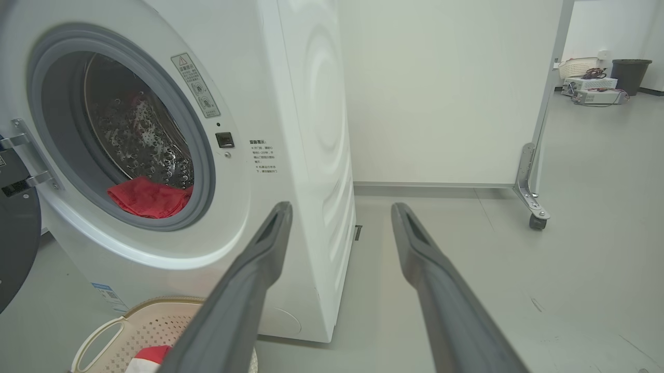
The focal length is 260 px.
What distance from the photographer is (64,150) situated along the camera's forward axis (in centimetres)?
41.2

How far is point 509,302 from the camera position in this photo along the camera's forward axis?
1.884 ft

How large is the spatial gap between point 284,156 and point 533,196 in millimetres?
912

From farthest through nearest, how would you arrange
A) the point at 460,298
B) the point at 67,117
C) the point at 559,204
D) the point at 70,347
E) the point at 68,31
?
1. the point at 559,204
2. the point at 70,347
3. the point at 67,117
4. the point at 68,31
5. the point at 460,298

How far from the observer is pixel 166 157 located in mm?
685

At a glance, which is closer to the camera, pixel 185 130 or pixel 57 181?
pixel 185 130

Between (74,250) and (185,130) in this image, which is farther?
(74,250)

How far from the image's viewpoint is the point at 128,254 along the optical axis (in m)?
0.485

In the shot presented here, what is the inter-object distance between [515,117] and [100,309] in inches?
52.70

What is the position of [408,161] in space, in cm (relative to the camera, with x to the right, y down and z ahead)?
(28.5, -15.9, 91.5)

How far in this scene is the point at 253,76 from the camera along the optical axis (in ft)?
0.892

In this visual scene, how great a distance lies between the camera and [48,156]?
418mm

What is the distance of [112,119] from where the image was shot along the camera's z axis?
20.97 inches

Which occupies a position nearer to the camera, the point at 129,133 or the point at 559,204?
the point at 129,133

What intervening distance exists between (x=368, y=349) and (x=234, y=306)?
1.800 ft

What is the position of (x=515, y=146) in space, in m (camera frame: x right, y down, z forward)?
(0.611, -0.193, 0.812)

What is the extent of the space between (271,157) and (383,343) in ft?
1.488

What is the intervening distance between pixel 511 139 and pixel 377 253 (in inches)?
22.55

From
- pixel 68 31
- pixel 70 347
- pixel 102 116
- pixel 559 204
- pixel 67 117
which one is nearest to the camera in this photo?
pixel 68 31

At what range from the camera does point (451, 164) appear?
886 mm

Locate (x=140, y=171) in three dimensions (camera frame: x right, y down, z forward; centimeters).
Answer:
(-44.0, -8.1, 58.6)

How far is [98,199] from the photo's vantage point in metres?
0.451

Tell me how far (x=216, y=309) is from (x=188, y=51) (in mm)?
331
